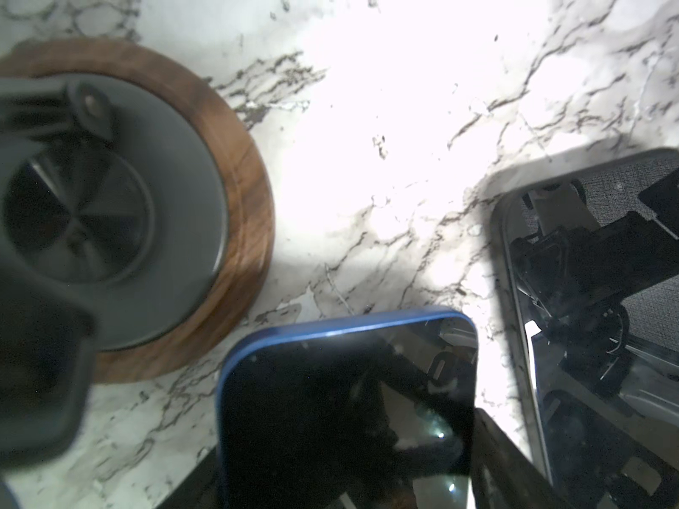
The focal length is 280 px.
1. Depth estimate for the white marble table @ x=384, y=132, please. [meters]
Around 0.082 meters.
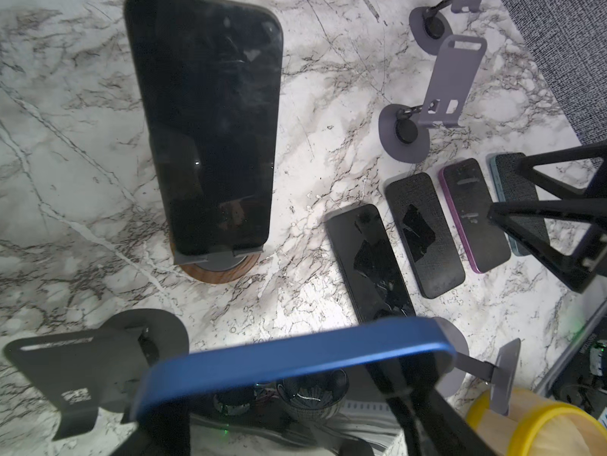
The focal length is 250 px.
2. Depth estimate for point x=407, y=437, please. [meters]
Around 0.065 meters.
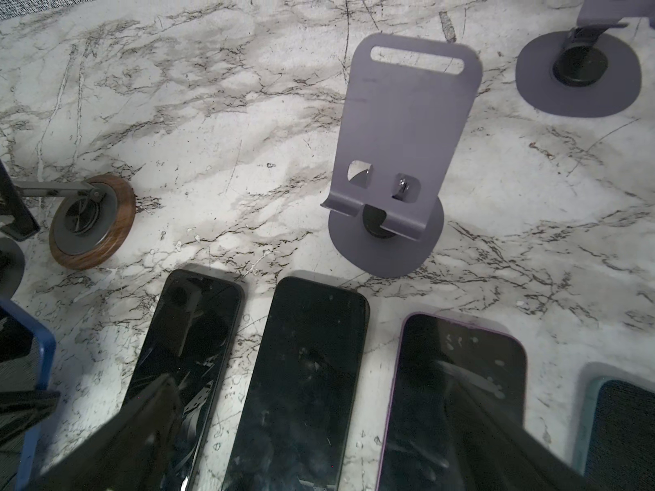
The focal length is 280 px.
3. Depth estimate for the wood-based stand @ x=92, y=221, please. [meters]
Around 0.255 meters.
